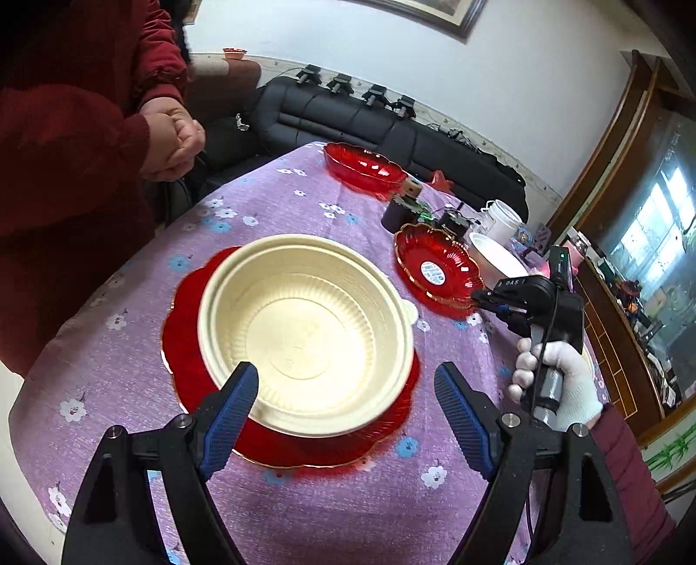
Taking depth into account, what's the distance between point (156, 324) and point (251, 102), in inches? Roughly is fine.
64 inches
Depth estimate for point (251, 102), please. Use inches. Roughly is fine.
49 inches
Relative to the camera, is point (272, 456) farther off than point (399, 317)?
no
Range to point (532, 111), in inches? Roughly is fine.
43 inches
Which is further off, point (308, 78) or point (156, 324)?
point (308, 78)
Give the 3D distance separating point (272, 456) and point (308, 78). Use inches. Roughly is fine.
69 inches
